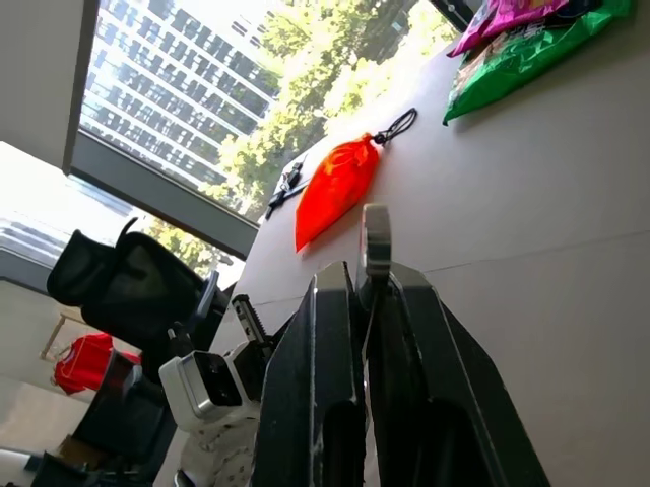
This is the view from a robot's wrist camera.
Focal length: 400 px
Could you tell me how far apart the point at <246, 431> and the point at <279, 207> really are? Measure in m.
0.620 m.

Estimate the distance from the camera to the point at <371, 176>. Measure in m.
0.593 m.

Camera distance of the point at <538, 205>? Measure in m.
0.328 m.

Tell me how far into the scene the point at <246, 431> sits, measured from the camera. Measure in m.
0.346 m.

